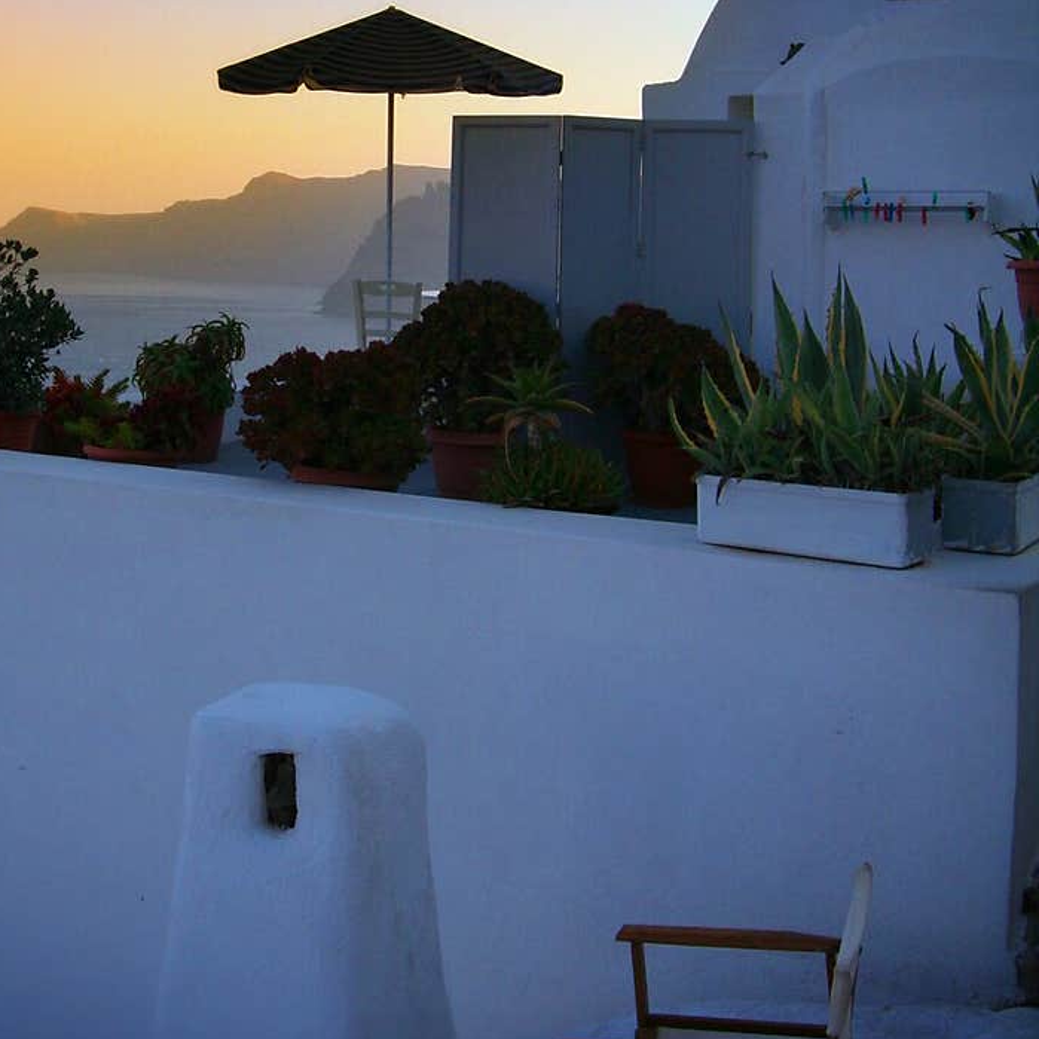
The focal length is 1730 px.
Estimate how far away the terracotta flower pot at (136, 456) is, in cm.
668.8
